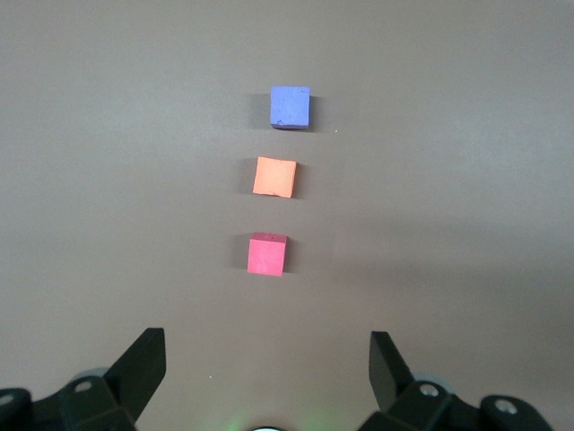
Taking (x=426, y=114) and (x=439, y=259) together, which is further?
(x=439, y=259)

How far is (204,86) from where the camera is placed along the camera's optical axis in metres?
0.604

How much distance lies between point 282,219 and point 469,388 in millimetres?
497

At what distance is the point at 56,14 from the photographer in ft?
1.942

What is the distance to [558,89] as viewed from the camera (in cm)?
58.5

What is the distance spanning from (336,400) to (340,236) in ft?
1.101

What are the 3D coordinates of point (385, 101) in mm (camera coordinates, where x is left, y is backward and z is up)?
(-165, -598, 204)

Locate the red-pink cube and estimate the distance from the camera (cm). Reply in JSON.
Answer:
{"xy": [267, 254], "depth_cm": 58.9}

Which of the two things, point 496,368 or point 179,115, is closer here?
point 179,115

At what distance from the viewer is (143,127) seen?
2.030ft

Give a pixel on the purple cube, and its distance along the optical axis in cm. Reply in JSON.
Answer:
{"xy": [289, 107], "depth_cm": 55.2}

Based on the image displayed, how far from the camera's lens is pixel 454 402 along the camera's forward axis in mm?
104

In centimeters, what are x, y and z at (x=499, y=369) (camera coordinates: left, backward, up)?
(-40.7, -67.0, -29.2)

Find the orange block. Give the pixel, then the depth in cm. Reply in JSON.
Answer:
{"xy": [275, 176], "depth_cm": 57.0}

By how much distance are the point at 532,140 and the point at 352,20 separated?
14.73 inches

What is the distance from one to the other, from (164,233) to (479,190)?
0.578 metres

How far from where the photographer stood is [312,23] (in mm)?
582

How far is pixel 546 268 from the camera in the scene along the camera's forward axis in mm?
635

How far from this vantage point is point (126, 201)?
0.641 m

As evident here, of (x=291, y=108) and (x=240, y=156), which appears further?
(x=240, y=156)
